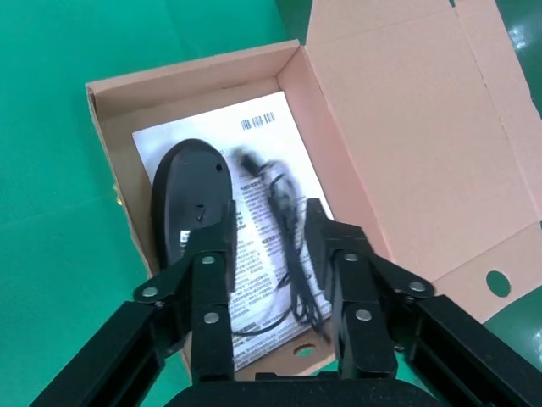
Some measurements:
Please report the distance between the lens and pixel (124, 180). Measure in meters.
The camera is 0.290 meters from pixel (124, 180).
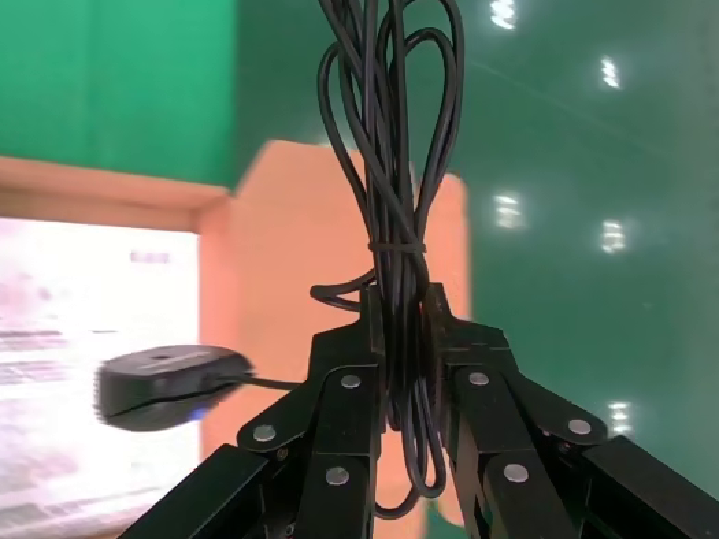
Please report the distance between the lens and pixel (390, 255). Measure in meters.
The camera is 0.142 meters from pixel (390, 255).
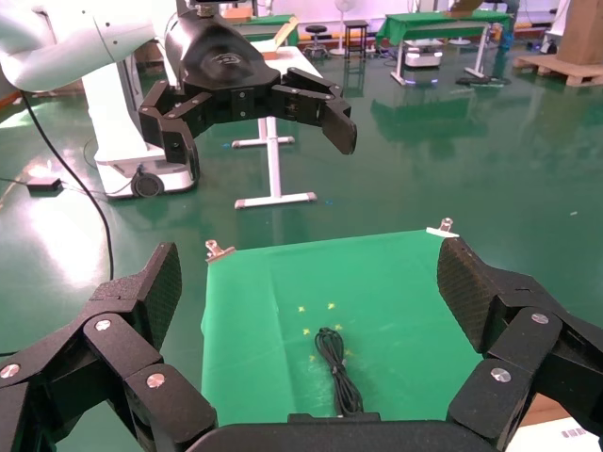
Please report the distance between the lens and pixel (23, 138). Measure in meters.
The camera is 1.713 meters from pixel (23, 138).
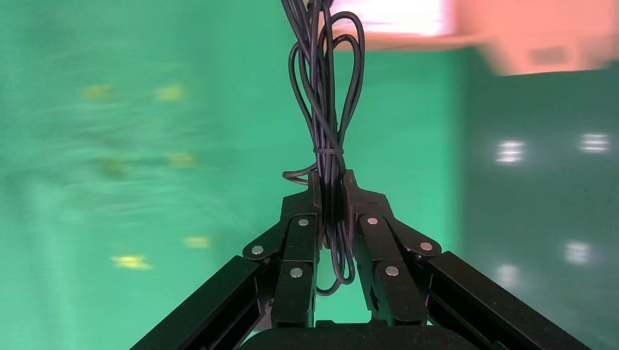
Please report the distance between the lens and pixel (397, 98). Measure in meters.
The camera is 0.367 meters from pixel (397, 98).
